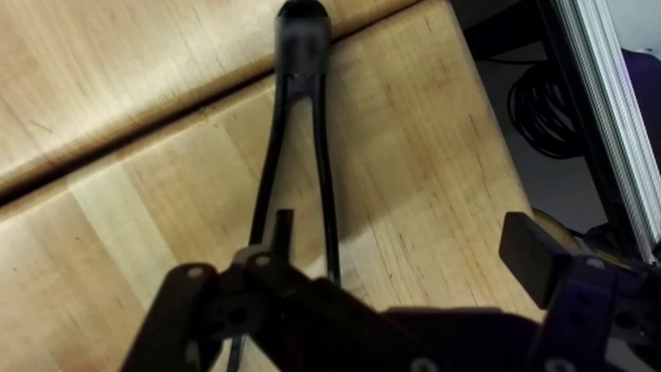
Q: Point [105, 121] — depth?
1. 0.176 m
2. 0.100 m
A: 1
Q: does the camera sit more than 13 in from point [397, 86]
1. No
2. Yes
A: 1
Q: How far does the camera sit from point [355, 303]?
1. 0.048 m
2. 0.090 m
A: 2
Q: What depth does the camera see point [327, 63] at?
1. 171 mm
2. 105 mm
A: 1
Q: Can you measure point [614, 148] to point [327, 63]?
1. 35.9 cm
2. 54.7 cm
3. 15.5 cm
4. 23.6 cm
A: 1
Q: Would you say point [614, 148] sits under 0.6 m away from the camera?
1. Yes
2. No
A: 1
